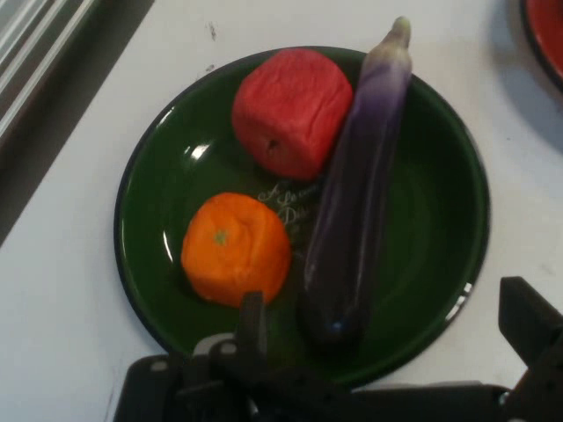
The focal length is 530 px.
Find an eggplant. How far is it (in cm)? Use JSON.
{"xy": [335, 299], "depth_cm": 28.4}
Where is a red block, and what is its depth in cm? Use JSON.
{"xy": [292, 103], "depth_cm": 30.7}
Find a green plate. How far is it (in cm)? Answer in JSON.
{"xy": [188, 158], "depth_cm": 36.5}
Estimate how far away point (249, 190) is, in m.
0.356
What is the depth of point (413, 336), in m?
0.286
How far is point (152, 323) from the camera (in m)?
0.302
